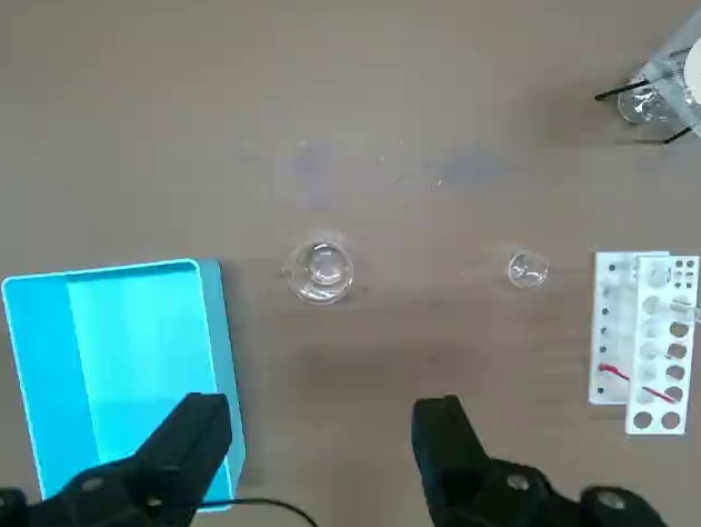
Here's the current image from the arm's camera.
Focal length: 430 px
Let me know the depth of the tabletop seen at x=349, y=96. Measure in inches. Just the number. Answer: 22.8
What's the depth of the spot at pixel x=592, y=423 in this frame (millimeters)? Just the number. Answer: 625
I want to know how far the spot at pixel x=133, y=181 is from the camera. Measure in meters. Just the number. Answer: 0.594
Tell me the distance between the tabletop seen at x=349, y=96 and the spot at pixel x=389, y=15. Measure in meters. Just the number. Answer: 0.117
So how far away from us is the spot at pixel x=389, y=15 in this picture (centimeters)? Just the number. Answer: 56.6
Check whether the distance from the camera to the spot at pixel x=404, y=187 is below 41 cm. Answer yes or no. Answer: No.
